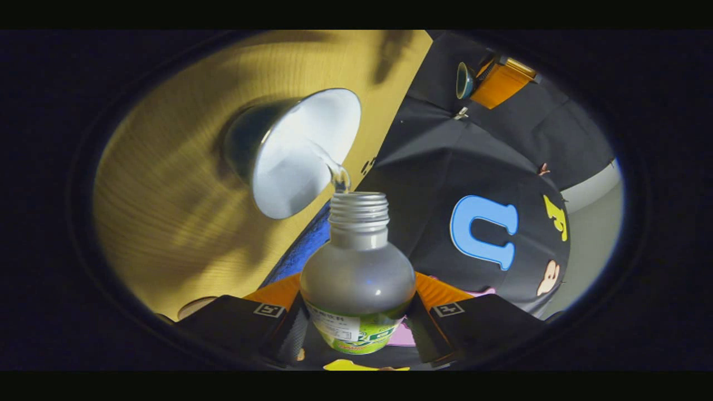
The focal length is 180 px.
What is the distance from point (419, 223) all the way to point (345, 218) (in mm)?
482

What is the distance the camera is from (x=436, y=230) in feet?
1.631

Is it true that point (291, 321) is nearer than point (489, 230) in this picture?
Yes

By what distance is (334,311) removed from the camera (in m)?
0.074

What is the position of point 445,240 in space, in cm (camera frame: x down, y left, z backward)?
(12.0, -26.5, -48.1)

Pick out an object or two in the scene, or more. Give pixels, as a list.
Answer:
- water bottle (356, 273)

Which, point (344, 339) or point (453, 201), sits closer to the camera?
point (344, 339)

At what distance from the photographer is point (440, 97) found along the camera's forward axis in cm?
51.8

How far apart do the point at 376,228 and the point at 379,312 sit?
0.050 metres

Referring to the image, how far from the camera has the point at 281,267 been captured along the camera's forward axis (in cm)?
30.7

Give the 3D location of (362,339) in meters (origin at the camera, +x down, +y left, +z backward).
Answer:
(0.098, -0.003, -0.084)

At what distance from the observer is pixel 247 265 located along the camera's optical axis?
203mm

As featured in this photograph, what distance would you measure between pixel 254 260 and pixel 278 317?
0.196m

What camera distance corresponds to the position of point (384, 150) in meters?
0.584

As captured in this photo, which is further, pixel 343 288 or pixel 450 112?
pixel 450 112

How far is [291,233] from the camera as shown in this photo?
1.051ft

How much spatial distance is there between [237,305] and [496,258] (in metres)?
0.646

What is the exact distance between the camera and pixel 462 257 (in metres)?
0.454
